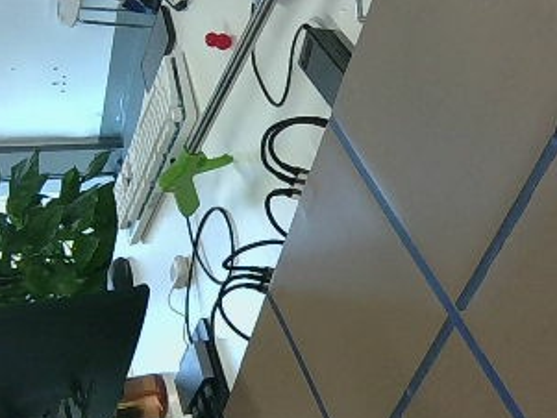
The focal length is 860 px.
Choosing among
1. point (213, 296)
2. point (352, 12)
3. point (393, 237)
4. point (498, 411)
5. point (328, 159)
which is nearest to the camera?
point (498, 411)

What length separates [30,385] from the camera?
46.67 inches

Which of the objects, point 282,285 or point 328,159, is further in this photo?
point 282,285

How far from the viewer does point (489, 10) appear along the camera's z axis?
0.581 meters

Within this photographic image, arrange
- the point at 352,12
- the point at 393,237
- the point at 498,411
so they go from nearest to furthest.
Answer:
1. the point at 498,411
2. the point at 393,237
3. the point at 352,12

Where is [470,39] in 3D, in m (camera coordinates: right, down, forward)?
(0.135, -0.119, 0.602)

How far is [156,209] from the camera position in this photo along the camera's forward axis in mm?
1536

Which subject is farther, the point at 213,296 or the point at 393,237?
the point at 213,296

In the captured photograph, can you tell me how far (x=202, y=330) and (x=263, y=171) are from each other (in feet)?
1.069

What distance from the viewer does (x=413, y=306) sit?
69.2 cm

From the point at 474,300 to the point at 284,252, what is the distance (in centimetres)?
31.3

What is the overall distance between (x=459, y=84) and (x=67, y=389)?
0.822m

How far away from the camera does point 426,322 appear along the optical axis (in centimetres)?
67.7

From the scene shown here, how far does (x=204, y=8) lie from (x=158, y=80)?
0.204m

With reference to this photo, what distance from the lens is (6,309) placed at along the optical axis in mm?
1051

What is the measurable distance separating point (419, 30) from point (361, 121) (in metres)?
0.111

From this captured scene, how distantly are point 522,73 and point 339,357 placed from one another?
1.162ft

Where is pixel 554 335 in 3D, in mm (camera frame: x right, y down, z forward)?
(177, 81, 548)

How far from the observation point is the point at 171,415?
1.497 m

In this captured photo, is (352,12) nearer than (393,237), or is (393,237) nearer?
(393,237)

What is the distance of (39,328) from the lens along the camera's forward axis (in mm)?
1100

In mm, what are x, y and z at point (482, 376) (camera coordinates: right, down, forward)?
(147, 121, 619)

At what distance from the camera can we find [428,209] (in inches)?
26.11
